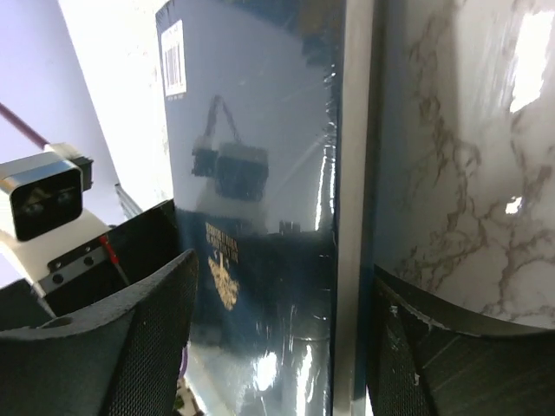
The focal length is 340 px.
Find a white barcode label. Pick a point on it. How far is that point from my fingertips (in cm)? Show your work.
Where the fingertips would meet: at (271, 256), depth ≈ 14.9 cm
White barcode label: at (174, 56), depth ≈ 17.8 cm
Forward = object depth − fingertip depth = 17.8 − 14.9 = 2.9 cm
Right of the fingertips ≈ -5.1 cm
Down from the fingertips ≈ -10.1 cm
Distance = √(forward² + right² + down²) = √(2.9² + (-5.1)² + (-10.1)²) = 11.7 cm
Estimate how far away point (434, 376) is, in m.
0.067
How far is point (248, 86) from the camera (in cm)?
12.3
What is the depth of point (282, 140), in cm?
11.1
